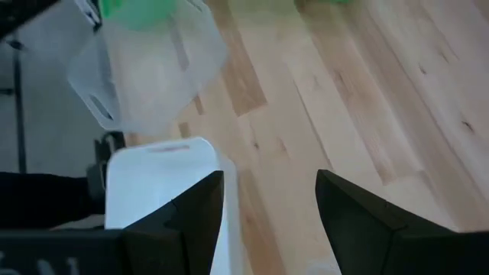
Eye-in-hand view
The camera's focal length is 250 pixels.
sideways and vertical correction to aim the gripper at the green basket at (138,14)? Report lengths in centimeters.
left: 19.7 centimeters; up: 10.9 centimeters
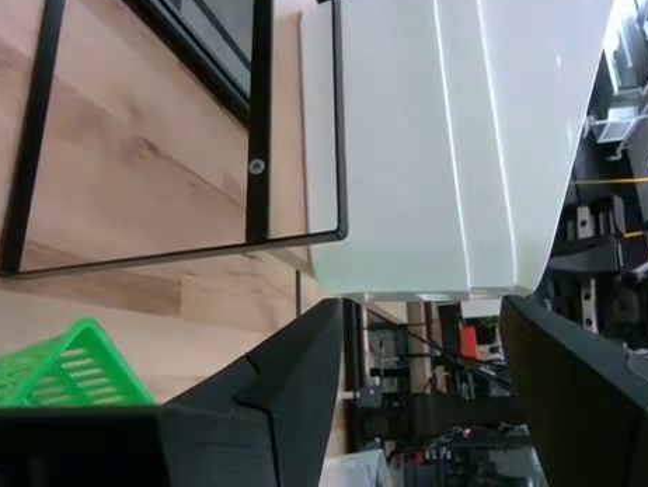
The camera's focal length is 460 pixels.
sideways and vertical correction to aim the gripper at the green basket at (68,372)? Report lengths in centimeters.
left: 16.4 centimeters; down: 8.3 centimeters
